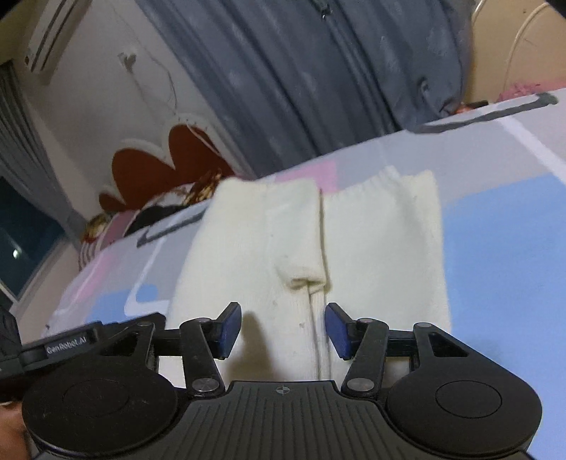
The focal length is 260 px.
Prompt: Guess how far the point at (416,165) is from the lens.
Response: 9.2in

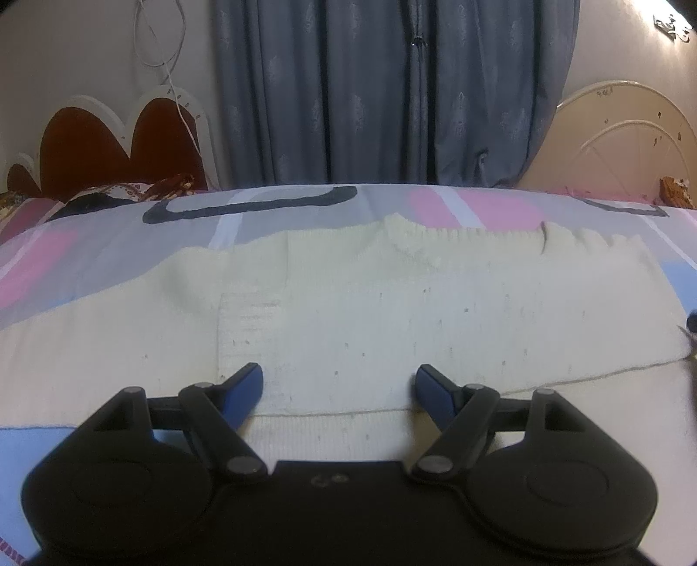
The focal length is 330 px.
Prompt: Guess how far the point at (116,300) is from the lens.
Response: 8.1in

